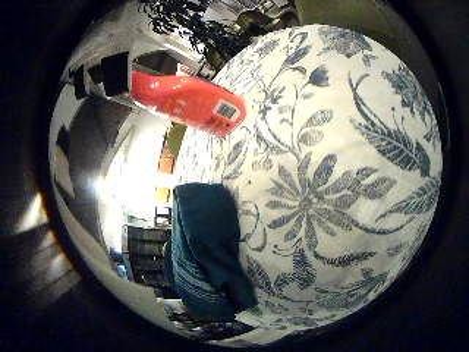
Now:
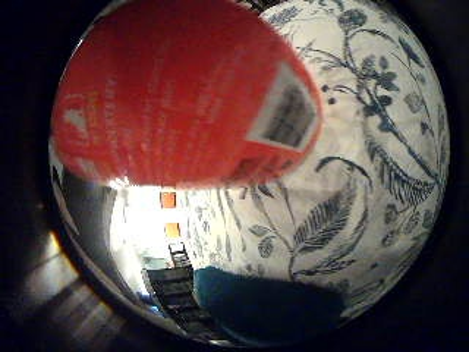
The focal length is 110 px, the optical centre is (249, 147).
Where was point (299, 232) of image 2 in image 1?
[229, 154]
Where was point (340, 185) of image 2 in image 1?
[243, 136]
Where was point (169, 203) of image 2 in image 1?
[166, 168]
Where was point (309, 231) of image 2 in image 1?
[231, 153]
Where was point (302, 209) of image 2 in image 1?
[232, 144]
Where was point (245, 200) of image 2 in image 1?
[217, 143]
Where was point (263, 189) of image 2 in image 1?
[224, 138]
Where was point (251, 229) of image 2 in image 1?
[215, 157]
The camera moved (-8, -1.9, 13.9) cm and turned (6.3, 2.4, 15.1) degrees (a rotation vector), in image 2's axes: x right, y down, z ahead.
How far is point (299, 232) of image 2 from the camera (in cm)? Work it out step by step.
Same point in image 1: (229, 154)
Lens distortion: too large to triangulate
Estimated depth ≈ 6.8 cm
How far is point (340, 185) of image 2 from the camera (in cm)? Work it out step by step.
Same point in image 1: (243, 136)
Lens distortion: too large to triangulate
Estimated depth ≈ 5.5 cm
